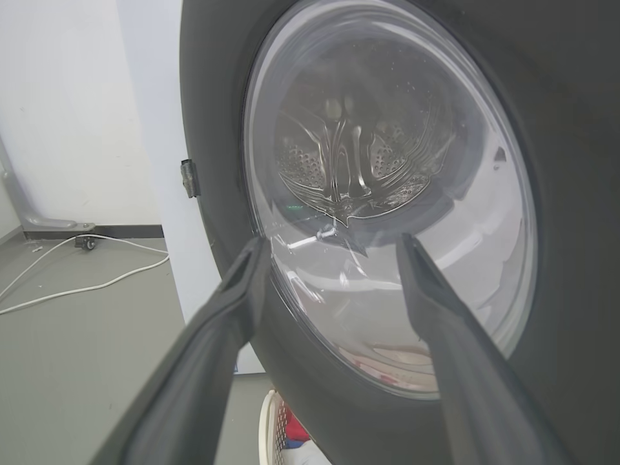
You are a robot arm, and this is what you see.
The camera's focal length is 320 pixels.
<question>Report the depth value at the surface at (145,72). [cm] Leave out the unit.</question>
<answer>38.2</answer>
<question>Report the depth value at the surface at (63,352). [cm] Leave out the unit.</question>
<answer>75.8</answer>
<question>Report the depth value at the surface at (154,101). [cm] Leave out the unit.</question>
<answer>39.8</answer>
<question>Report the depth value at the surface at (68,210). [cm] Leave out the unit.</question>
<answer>110.4</answer>
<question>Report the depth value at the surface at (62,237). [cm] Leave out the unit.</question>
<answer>113.0</answer>
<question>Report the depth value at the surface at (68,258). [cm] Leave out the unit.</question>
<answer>107.2</answer>
